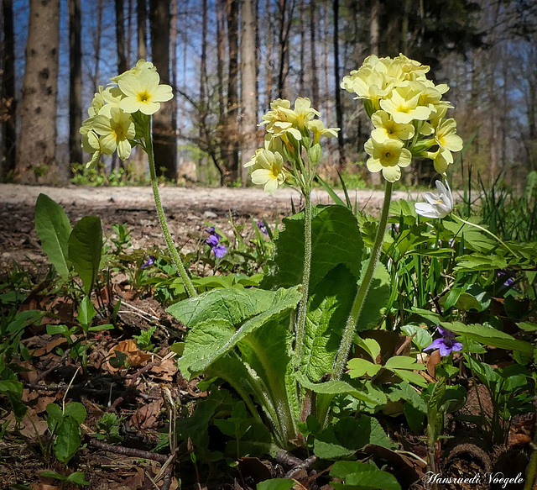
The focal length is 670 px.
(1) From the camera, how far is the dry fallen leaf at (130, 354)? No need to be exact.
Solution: 41 centimetres.
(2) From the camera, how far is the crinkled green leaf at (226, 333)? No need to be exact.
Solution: 29 centimetres.
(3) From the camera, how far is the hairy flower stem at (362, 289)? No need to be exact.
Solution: 30 centimetres.
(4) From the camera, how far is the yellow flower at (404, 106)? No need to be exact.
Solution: 28 centimetres.
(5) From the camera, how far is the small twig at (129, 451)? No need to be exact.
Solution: 31 centimetres.
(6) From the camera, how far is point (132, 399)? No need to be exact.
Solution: 37 centimetres.
